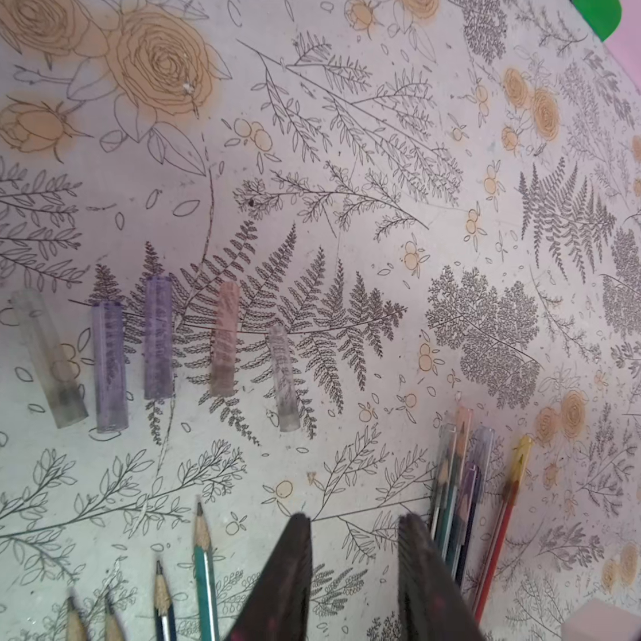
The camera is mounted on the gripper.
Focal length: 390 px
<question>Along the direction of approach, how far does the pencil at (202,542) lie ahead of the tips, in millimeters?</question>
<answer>I'd say 42 millimeters.</answer>
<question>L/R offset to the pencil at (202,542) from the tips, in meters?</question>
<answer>My estimate is 0.066 meters left.</answer>
